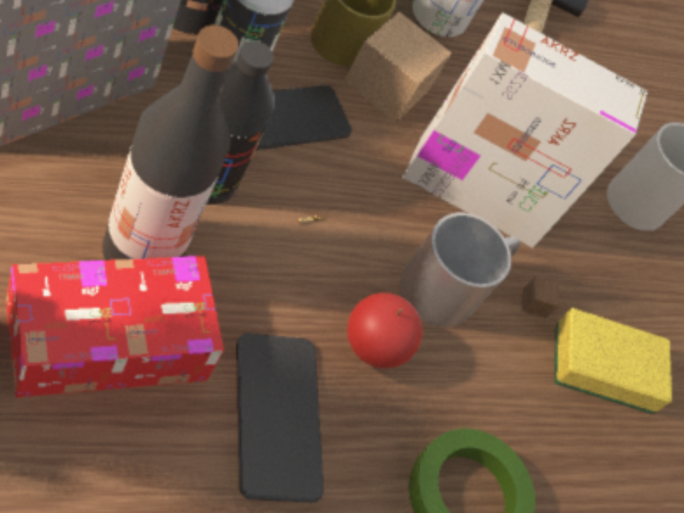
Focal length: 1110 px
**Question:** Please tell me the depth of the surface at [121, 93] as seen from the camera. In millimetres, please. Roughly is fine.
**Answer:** Its depth is about 1111 mm.

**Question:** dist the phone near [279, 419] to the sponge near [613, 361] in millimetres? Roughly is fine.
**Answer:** approx 349 mm

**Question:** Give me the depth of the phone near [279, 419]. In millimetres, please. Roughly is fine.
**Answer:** Close to 990 mm.

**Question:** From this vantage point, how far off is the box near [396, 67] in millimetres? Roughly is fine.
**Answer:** It's 1177 mm away.

